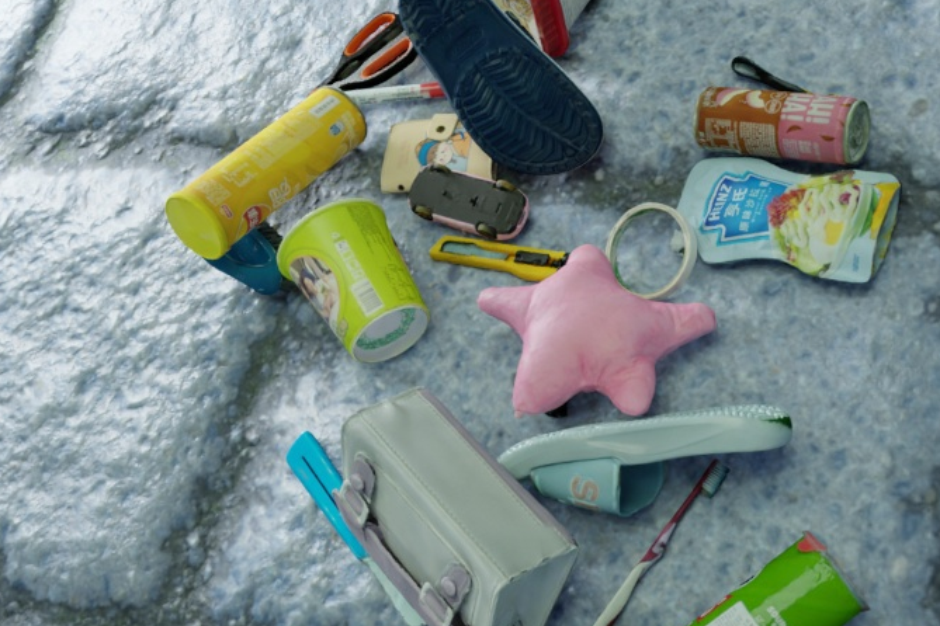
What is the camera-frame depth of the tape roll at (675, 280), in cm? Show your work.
Edge pixels: (651, 201), (651, 300)
Real size across the view ≈ 8.6 cm
Size in pixels = 300 - 201 = 99 px
Focal length ≈ 1290 px
Depth = focal length · real size / size in pixels = 1290 · 8.6 / 99 = 112.1 cm
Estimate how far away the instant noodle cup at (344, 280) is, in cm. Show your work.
Edge pixels: (319, 208), (388, 360)
Real size across the view ≈ 15.2 cm
Size in pixels = √((388 - 319)² + (360 - 208)²) = 167 px
Depth = focal length · real size / size in pixels = 1290 · 15.2 / 167 = 117.4 cm
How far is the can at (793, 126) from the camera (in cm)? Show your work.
Edge pixels: (695, 117), (870, 131)
Real size across the view ≈ 15.3 cm
Size in pixels = √((870 - 695)² + (131 - 117)²) = 176 px
Depth = focal length · real size / size in pixels = 1290 · 15.3 / 176 = 112.1 cm
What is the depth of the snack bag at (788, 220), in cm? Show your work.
Edge pixels: (677, 204), (894, 227)
Real size across the view ≈ 18.7 cm
Size in pixels = √((894 - 677)² + (227 - 204)²) = 218 px
Depth = focal length · real size / size in pixels = 1290 · 18.7 / 218 = 110.7 cm
